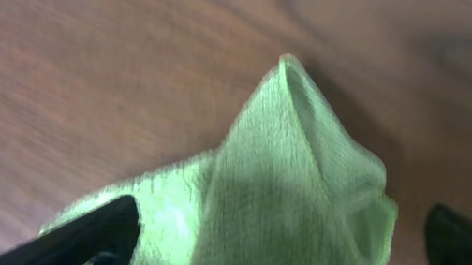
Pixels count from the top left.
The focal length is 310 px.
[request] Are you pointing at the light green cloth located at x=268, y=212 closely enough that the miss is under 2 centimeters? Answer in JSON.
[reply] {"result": false}
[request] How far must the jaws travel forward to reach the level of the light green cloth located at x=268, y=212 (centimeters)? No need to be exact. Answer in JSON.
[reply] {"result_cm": 6}
